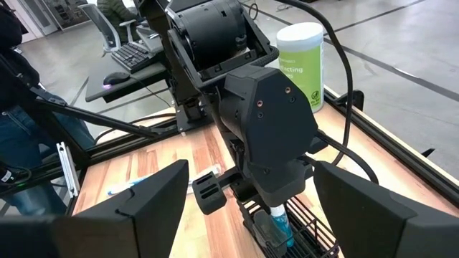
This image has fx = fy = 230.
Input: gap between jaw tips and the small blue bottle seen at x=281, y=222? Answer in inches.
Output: The fingertips are 10.3 in from the small blue bottle seen at x=281, y=222.
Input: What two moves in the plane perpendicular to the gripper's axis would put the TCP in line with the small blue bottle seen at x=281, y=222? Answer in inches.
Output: The sideways and vertical offset from the gripper's axis to the small blue bottle seen at x=281, y=222 is 2.5 in right and 7.4 in down.
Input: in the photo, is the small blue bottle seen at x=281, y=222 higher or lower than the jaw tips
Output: The small blue bottle seen at x=281, y=222 is lower in the photo.
